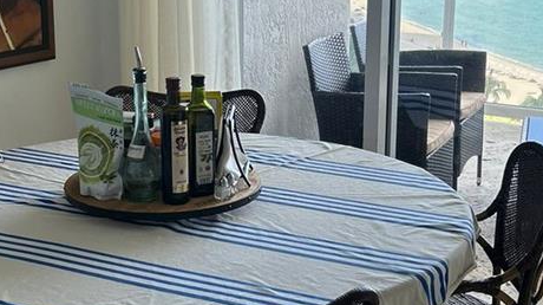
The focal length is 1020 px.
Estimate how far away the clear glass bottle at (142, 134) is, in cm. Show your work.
Edge pixels: (140, 66), (140, 203)
True span ≈ 32.7 cm
Span in pixels = 203 − 66 = 137 px
Distance from the camera = focal length × true span / span in pixels = 1020 × 32.7 / 137 = 243.5 cm
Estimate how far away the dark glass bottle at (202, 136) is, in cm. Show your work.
Edge pixels: (203, 76), (202, 197)
True span ≈ 29.1 cm
Span in pixels = √((203 − 202)² + (197 − 76)²) = 121 px
Distance from the camera = focal length × true span / span in pixels = 1020 × 29.1 / 121 = 245.3 cm
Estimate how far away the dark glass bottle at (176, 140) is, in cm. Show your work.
Edge pixels: (173, 77), (175, 204)
True span ≈ 30.1 cm
Span in pixels = √((175 − 173)² + (204 − 77)²) = 127 px
Distance from the camera = focal length × true span / span in pixels = 1020 × 30.1 / 127 = 241.7 cm
